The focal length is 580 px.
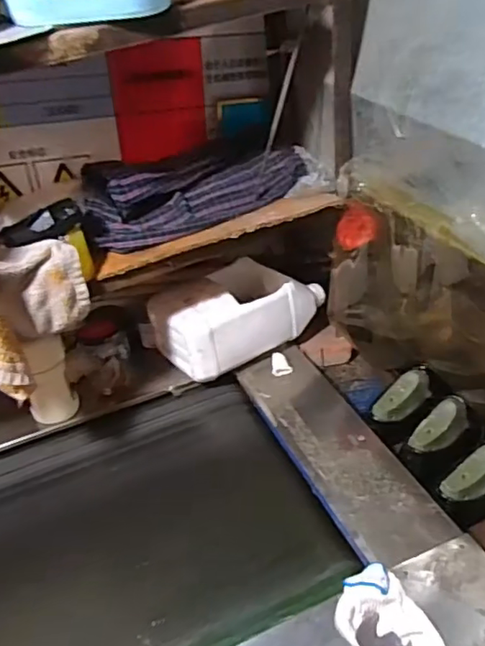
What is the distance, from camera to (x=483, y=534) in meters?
0.775

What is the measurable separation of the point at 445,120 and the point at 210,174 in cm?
39.8

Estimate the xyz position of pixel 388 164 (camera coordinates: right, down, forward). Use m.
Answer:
(0.206, -0.216, 0.814)

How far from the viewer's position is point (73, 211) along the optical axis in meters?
0.840

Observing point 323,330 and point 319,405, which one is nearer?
point 319,405

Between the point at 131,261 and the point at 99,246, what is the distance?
1.92 inches

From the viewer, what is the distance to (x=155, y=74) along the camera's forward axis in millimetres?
984

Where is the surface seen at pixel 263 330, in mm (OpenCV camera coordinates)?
(40, 18, 1019)

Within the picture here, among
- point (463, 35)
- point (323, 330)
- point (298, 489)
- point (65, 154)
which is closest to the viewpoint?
point (463, 35)

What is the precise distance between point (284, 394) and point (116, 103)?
1.777 feet

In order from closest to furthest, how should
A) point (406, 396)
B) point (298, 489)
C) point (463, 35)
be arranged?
1. point (463, 35)
2. point (298, 489)
3. point (406, 396)

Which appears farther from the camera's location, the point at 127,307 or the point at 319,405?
the point at 127,307

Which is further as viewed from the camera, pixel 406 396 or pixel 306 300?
pixel 306 300

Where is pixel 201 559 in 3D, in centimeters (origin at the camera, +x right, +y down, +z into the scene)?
(-5.3, 31.0, 73.4)

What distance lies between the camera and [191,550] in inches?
29.44

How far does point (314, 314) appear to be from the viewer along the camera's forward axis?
3.493ft

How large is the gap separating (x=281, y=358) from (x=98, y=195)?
0.402 metres

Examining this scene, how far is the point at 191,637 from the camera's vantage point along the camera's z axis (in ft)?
2.141

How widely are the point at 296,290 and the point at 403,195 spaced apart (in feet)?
0.931

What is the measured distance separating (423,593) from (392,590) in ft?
0.128

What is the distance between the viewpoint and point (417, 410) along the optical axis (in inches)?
35.44

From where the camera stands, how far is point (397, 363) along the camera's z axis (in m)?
1.049

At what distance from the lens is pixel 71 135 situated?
3.216ft
